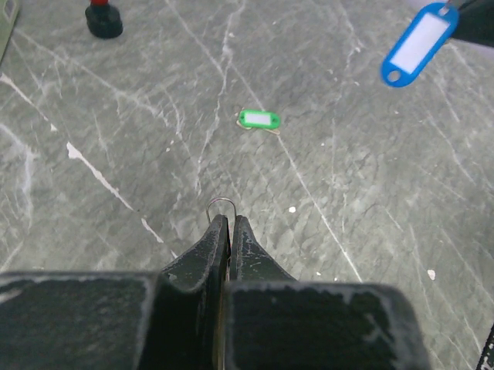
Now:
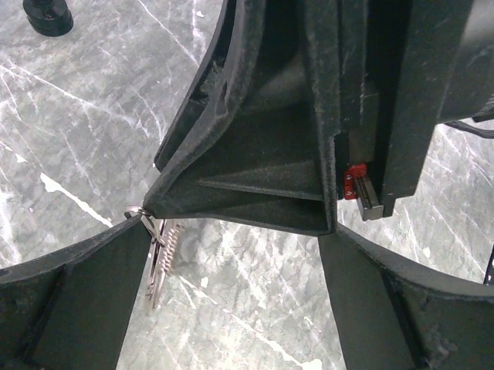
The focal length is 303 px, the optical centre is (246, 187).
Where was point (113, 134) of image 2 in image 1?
[136, 119]
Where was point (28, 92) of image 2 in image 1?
[73, 78]
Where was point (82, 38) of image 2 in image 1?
[127, 42]
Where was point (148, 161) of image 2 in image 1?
[162, 146]
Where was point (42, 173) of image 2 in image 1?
[68, 142]
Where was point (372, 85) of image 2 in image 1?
moved
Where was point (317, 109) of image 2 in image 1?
moved
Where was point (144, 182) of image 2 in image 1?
[156, 163]
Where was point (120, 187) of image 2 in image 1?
[132, 164]
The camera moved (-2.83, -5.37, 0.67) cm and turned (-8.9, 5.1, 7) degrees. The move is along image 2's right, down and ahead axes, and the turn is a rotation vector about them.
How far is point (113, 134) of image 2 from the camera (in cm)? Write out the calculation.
Same point in image 1: (136, 119)
Lens distortion: small
Corrected for the turn = (136, 119) rotated by (8.9, -5.1, -7) degrees = (87, 81)
Disparity in y = 81 − 134 = -53 px
Pixels from centre = 81 − 187 = -106 px
Depth = (focal length × move down − pixels from centre × move ahead) / disparity = (303 × (-5.37) − (-106) × 0.67) / (-53) = (-1627.11 − (-71.02)) / (-53) = -1556.09 / (-53) = 29.4 cm
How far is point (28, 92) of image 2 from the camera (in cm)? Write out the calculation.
Same point in image 1: (73, 78)
Lens distortion: small
Corrected for the turn = (73, 78) rotated by (8.9, -5.1, -7) degrees = (4, 40)
Disparity in y = 40 − 92 = -52 px
Pixels from centre = 40 − 187 = -147 px
Depth = (focal length × move down − pixels from centre × move ahead) / disparity = (303 × (-5.37) − (-147) × 0.67) / (-52) = (-1627.11 − (-98.49)) / (-52) = -1528.62 / (-52) = 29.4 cm
